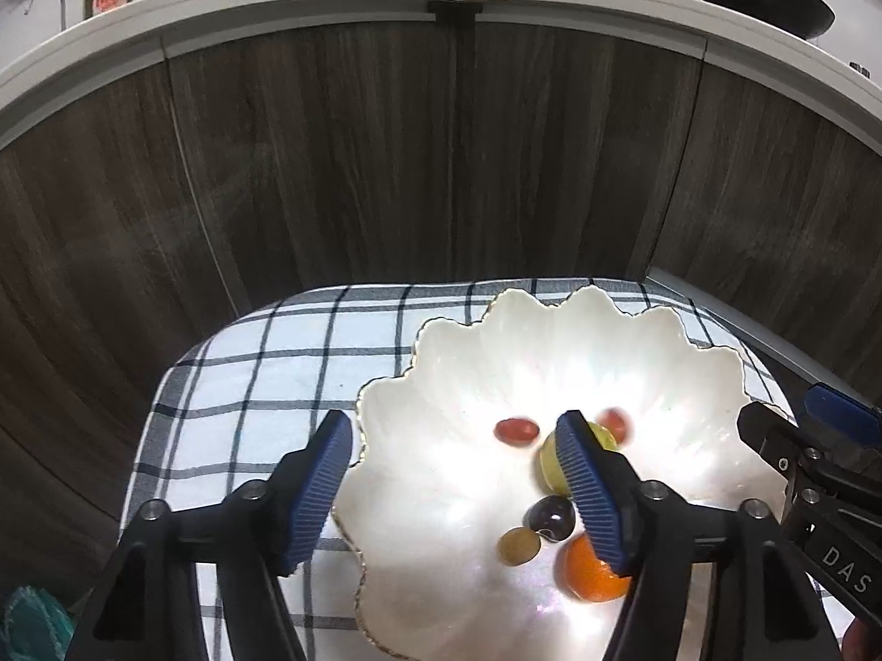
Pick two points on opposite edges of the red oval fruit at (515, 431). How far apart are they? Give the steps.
Actual size ~ 3.0 cm
Edges: (494, 431), (539, 431)
Size in pixels = 539 - 494 = 45 px
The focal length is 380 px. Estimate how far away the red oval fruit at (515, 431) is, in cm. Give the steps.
Distance = focal length * actual size / size in pixels = 380 * 3.0 / 45 = 25.3 cm
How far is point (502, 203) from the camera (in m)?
0.623
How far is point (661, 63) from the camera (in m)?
0.327
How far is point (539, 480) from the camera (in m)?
0.224
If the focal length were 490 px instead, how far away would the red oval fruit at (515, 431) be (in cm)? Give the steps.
Distance = focal length * actual size / size in pixels = 490 * 3.0 / 45 = 32.7 cm
